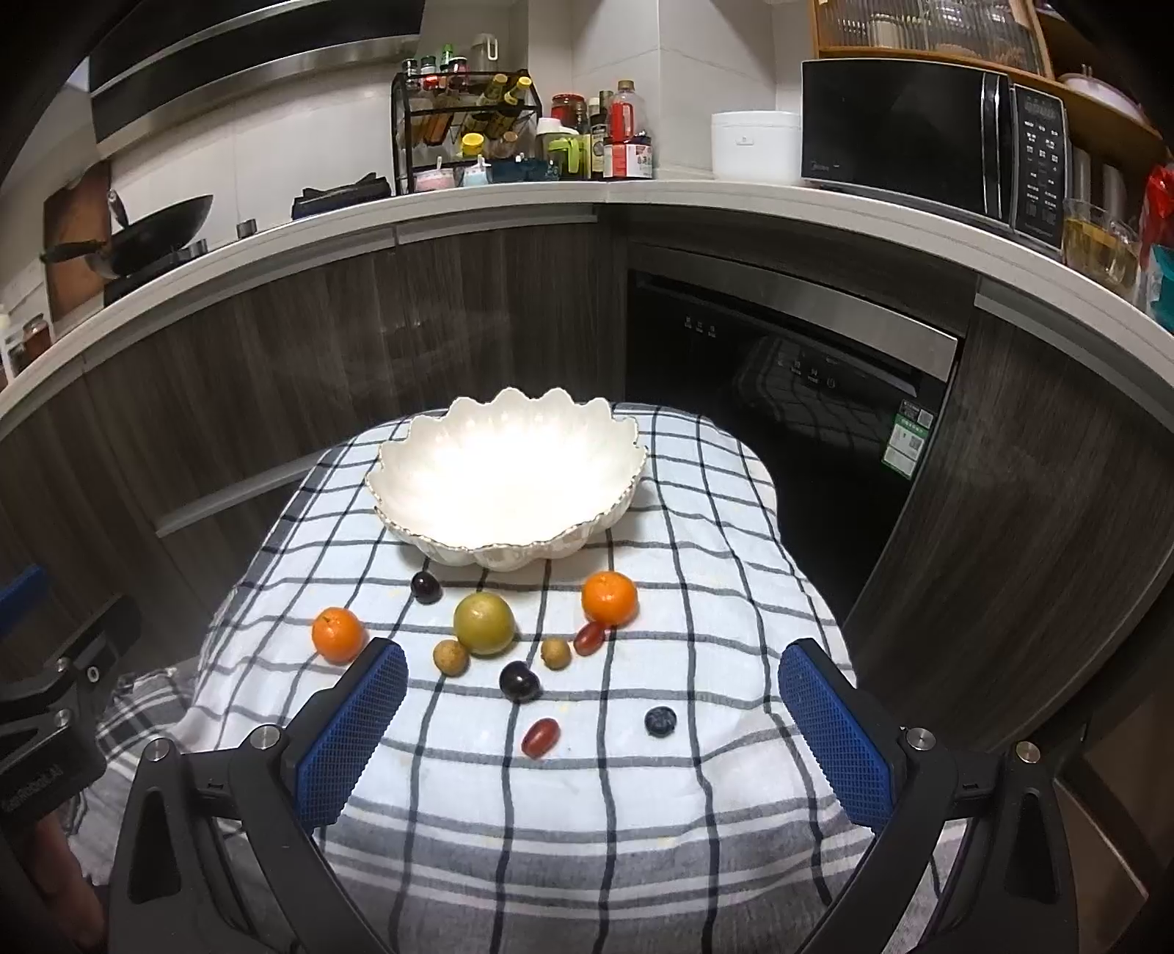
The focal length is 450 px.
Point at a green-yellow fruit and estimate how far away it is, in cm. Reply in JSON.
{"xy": [483, 623], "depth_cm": 31.5}
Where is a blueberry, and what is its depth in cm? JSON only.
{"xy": [660, 721], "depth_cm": 27.3}
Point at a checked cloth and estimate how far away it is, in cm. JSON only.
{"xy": [587, 800], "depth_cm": 23.9}
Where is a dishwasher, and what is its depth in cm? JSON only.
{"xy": [792, 367], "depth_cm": 53.1}
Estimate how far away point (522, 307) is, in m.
0.734
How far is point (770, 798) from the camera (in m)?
0.208
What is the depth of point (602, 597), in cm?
34.2
